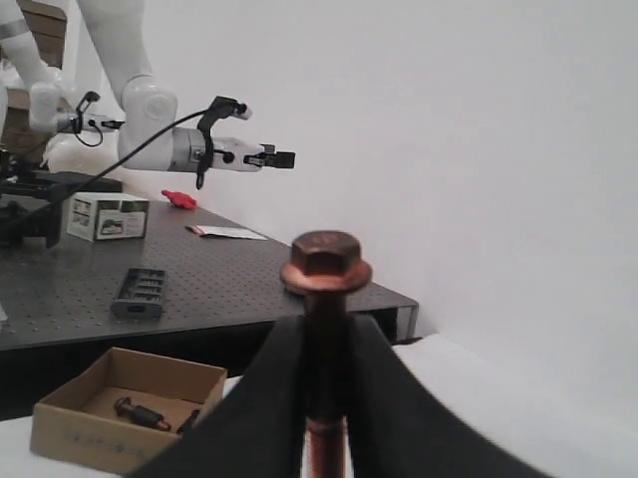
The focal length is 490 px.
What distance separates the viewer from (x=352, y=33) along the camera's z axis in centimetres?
111.5

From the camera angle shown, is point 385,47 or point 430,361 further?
point 385,47

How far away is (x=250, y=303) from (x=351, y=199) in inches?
15.74

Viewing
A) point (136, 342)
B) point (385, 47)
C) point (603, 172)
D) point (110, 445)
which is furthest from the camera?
point (385, 47)

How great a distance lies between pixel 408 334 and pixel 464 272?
17.1 centimetres

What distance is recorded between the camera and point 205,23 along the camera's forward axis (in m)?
1.593

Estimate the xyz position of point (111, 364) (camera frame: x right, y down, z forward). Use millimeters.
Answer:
(-247, 175, 588)

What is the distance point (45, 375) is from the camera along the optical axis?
0.567 metres

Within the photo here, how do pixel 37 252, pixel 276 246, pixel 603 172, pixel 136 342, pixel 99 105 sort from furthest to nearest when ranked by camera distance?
pixel 99 105 > pixel 276 246 > pixel 37 252 > pixel 603 172 > pixel 136 342

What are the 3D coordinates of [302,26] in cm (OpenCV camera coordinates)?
(-4.3, -48.1, 124.1)

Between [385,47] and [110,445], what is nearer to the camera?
[110,445]

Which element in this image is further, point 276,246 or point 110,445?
point 276,246

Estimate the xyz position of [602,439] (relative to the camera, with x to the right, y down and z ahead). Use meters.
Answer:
(0.371, 0.292, 0.651)

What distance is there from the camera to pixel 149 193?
1.874m

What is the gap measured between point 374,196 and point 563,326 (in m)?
0.453

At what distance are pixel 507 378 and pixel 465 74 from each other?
0.535 meters

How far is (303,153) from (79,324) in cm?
73.2

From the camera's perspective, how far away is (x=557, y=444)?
62.3 centimetres

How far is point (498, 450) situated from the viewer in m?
0.066

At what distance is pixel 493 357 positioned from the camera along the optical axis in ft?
2.780

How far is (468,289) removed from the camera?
89.1 centimetres

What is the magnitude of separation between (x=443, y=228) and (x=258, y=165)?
1.209ft

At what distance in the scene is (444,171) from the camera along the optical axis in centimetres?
93.4
